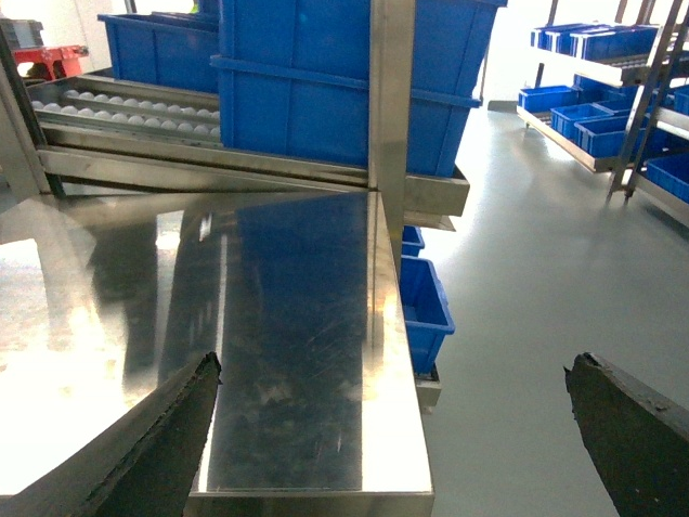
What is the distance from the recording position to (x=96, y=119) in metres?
0.941

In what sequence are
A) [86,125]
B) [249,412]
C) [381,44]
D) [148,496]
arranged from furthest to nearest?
1. [86,125]
2. [381,44]
3. [249,412]
4. [148,496]

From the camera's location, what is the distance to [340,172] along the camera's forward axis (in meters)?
0.799

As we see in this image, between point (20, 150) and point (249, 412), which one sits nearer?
point (249, 412)

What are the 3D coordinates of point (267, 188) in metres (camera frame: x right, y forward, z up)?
(-0.139, 0.782, 0.127)

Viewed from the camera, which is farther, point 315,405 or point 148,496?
point 315,405

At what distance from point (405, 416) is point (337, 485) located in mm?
78

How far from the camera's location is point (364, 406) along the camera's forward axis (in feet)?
1.129

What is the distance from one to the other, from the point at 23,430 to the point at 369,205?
0.526m

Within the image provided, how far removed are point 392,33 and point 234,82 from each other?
0.987ft

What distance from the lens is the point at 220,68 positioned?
76.1 centimetres

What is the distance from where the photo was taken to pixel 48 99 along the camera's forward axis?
1.035 m

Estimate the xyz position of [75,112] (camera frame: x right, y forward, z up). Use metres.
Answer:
(-0.593, 0.964, 0.323)

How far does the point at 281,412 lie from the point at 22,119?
2.303 ft

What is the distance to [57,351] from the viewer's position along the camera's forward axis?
0.401m

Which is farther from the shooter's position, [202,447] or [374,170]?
[374,170]

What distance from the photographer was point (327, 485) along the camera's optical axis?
0.286m

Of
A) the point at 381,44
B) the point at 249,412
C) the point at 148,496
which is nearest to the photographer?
the point at 148,496

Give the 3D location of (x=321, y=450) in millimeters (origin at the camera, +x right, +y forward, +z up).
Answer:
(-17, 308, -138)

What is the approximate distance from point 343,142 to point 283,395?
0.571m

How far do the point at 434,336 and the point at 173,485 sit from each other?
1054mm

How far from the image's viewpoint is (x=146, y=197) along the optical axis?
29.71 inches

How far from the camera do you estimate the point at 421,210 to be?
2.769 ft
